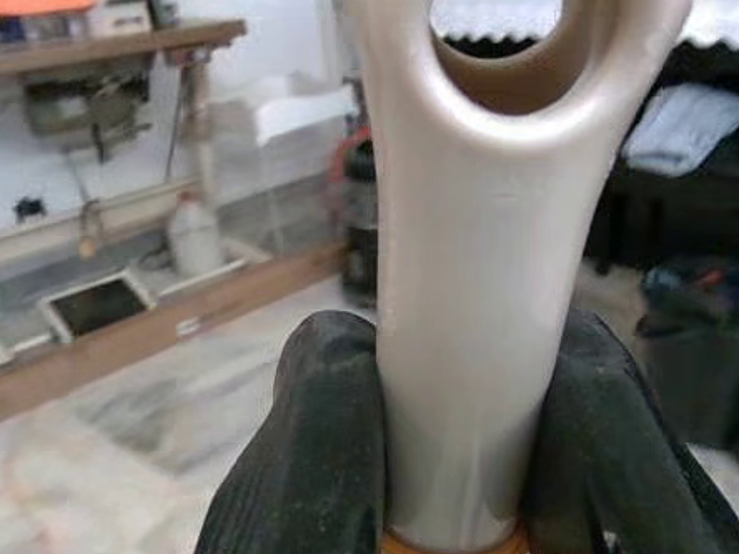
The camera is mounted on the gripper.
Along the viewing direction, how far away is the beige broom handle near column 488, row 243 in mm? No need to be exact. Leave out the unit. 64
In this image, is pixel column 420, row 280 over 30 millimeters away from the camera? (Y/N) Y
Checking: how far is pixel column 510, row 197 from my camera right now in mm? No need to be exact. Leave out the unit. 61
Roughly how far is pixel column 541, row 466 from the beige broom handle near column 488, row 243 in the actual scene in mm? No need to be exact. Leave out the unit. 32
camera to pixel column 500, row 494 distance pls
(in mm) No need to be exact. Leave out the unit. 83
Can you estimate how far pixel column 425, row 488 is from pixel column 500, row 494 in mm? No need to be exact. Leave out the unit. 10
